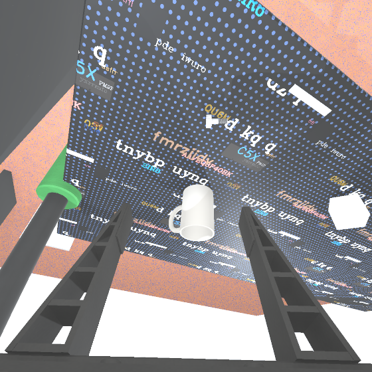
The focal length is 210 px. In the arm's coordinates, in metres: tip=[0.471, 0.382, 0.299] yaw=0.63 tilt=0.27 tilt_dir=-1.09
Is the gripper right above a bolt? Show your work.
Bolt: at (214, 121)
Where the gripper would land: (196, 67)
Offset right in the picture ≈ 0.030 m
Offset up in the picture ≈ -0.066 m
Picture right, in the arm's axes = (cos(yaw), sin(yaw)) = (cos(0.63), sin(0.63)) = (0.808, 0.589)
Picture up, in the arm's axes = (-sin(yaw), cos(yaw)) = (-0.589, 0.808)
Move = offset right · picture right + offset up · picture up = 0.030 · (0.808, 0.589) + (-0.066) · (-0.589, 0.808) = (0.063, -0.036) m
Target = tip + move = (0.471, 0.382) + (0.063, -0.036) = (0.534, 0.346) m
Distance to move = √(0.063² + (-0.036)²) = 0.073 m
Lined up (within 0.02 m)? 0.073 ≥ 0.02, so no
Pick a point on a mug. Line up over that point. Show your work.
Mug: at (195, 214)
Where the gripper would land: (196, 67)
Offset right in the picture ≈ 0.013 m
Offset up in the picture ≈ -0.223 m
Picture right, in the arm's axes = (cos(yaw), sin(yaw)) = (cos(0.63), sin(0.63)) = (0.808, 0.589)
Picture up, in the arm's axes = (-sin(yaw), cos(yaw)) = (-0.589, 0.808)
Move = offset right · picture right + offset up · picture up = 0.013 · (0.808, 0.589) + (-0.223) · (-0.589, 0.808) = (0.142, -0.173) m
Target = tip + move = (0.471, 0.382) + (0.142, -0.173) = (0.613, 0.209) m
Distance to move = √(0.142² + (-0.173)²) = 0.224 m
Lined up before moving (within 0.02 m)? 0.224 ≥ 0.02, so no
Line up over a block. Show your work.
Block: at (348, 212)
Where the gripper would land: (196, 67)
Offset right in the picture ≈ 0.312 m
Offset up in the picture ≈ -0.235 m
Picture right, in the arm's axes = (cos(yaw), sin(yaw)) = (cos(0.63), sin(0.63)) = (0.808, 0.589)
Picture up, in the arm's axes = (-sin(yaw), cos(yaw)) = (-0.589, 0.808)
Move = offset right · picture right + offset up · picture up = 0.312 · (0.808, 0.589) + (-0.235) · (-0.589, 0.808) = (0.391, -0.006) m
Target = tip + move = (0.471, 0.382) + (0.391, -0.006) = (0.862, 0.376) m
Distance to move = √(0.391² + (-0.006)²) = 0.391 m
Lined up before moving (within 0.02 m)? 0.391 ≥ 0.02, so no
